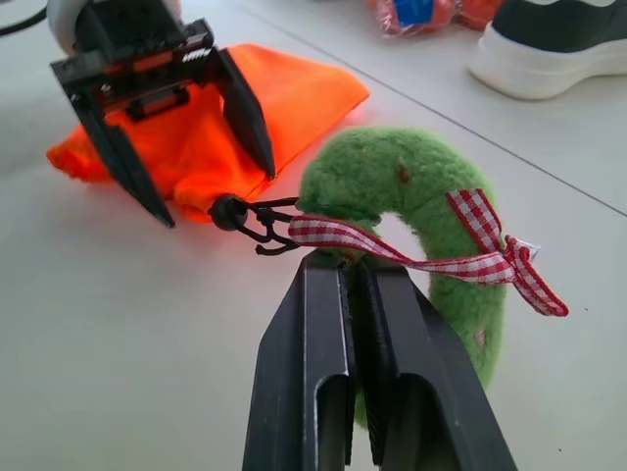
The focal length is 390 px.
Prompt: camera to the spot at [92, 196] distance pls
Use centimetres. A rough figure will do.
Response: That's 22 centimetres.

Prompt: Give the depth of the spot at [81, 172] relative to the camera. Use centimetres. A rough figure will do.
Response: That's 21 centimetres.

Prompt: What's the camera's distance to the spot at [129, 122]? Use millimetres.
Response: Estimated at 223 millimetres.

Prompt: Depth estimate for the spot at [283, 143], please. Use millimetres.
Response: I'd say 237 millimetres.

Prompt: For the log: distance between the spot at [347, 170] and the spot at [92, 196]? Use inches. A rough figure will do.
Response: 7 inches or so.

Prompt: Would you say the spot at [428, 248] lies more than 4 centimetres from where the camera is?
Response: yep

